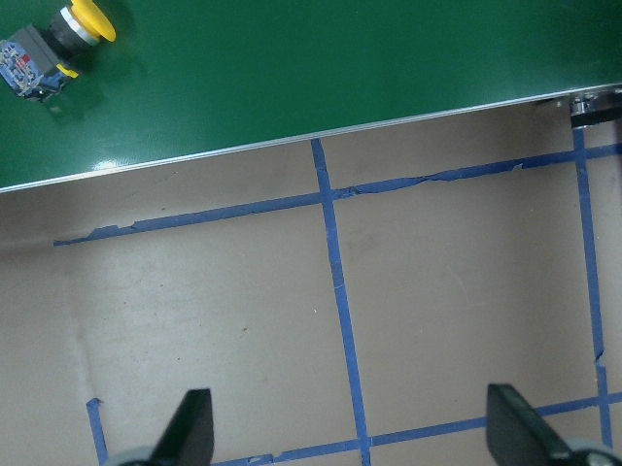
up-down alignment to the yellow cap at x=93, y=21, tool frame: up 18.7 centimeters
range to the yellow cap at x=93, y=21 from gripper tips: 30.3 centimeters
